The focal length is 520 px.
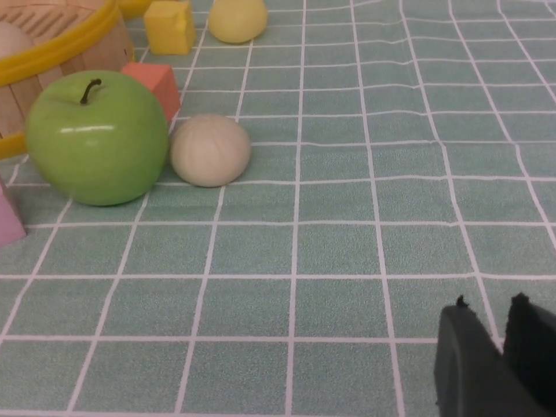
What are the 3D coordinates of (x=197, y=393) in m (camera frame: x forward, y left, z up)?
(0.242, 0.037, -0.085)

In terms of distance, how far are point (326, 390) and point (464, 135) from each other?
217mm

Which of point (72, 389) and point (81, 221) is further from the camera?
point (81, 221)

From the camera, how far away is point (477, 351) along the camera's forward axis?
0.090 meters

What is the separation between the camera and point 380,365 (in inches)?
9.39

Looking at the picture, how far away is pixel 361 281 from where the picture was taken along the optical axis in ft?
0.905

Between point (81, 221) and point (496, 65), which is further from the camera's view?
point (496, 65)

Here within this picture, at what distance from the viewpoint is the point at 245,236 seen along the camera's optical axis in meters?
0.310

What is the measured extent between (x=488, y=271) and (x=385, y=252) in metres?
0.054

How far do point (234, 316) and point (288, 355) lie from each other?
0.123 feet

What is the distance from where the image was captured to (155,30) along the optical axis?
1.550 ft

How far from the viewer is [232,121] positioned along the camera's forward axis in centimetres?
34.7

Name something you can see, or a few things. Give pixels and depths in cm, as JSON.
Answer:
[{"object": "cream-white bun", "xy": [209, 150], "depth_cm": 33.1}]

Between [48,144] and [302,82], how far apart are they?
0.215m

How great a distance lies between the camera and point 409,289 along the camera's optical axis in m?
0.270

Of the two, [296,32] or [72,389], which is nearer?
[72,389]

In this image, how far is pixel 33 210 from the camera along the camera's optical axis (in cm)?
34.8

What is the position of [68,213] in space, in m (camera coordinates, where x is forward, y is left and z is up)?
(0.343, 0.136, -0.003)
